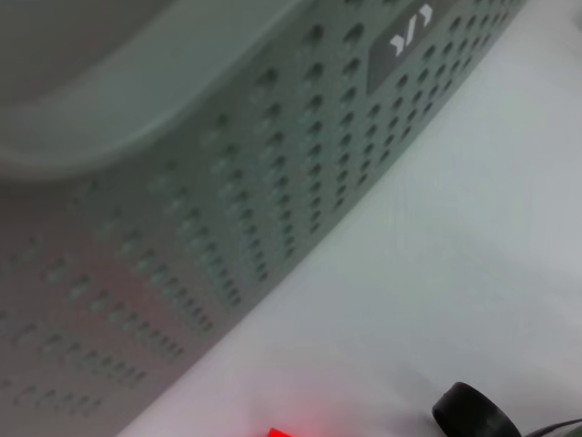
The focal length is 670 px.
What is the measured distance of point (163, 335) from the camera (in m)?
0.154

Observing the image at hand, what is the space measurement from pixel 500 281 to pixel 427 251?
26 mm

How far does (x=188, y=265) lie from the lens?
12.9 centimetres

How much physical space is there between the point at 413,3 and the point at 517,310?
0.133 metres

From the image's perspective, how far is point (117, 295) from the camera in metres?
0.113

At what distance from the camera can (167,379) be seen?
193 millimetres

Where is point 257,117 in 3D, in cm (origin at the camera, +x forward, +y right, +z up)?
(10.5, -0.5, 1.6)

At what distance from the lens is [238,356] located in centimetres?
22.3

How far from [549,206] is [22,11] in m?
0.209

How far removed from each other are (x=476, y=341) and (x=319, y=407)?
0.057 metres

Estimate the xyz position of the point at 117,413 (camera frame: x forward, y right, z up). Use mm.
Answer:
(180, -47, -52)

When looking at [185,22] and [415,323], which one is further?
[415,323]

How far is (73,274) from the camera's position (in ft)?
0.310

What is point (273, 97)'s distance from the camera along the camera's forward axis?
0.342 feet

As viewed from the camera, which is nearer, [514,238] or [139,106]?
[139,106]

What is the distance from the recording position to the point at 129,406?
0.184 metres

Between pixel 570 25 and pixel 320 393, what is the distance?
0.169 metres

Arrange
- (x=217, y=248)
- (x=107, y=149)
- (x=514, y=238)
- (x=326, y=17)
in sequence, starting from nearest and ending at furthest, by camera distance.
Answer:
(x=107, y=149)
(x=326, y=17)
(x=217, y=248)
(x=514, y=238)

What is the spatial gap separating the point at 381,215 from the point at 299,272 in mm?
36

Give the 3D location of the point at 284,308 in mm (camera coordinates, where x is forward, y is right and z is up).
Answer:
(228, -2, -31)

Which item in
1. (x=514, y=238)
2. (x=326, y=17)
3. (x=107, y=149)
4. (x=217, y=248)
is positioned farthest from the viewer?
(x=514, y=238)

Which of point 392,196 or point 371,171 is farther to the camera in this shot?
point 392,196

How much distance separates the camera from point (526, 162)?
0.242 m
